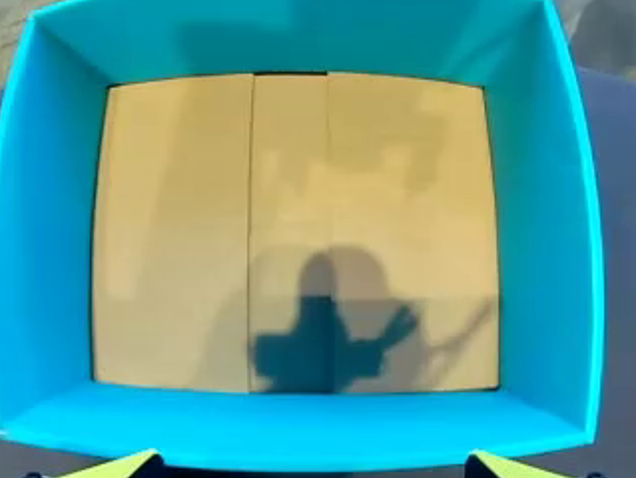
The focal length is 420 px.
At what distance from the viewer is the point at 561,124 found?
23.6 cm

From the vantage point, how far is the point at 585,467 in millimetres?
317

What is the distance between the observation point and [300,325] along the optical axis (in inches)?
13.08

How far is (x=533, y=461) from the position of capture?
320mm

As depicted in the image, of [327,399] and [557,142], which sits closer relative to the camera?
[557,142]

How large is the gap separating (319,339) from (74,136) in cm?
27.0

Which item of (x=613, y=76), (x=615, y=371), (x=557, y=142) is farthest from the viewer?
(x=613, y=76)

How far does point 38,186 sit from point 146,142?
11.3cm

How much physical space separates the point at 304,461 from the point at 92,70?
36.0 cm

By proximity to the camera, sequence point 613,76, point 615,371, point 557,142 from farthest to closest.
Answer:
1. point 613,76
2. point 615,371
3. point 557,142

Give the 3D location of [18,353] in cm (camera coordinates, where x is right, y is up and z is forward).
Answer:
(-20.3, -7.0, 22.5)

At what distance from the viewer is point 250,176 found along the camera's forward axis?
13.75 inches

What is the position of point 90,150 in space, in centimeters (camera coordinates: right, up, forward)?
(-20.4, 8.7, 33.9)

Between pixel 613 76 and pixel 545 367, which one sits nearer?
pixel 545 367

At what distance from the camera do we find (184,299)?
0.334 metres

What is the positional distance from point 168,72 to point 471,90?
0.279m

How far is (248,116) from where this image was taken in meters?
0.356

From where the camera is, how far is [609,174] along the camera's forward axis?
36.1 cm

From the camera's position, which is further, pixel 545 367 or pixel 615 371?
pixel 615 371

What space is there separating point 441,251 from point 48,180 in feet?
1.054

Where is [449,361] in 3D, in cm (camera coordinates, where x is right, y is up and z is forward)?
(11.0, -10.0, 32.9)

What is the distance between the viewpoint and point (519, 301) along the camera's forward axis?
30.1 cm

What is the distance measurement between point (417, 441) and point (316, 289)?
0.155 metres
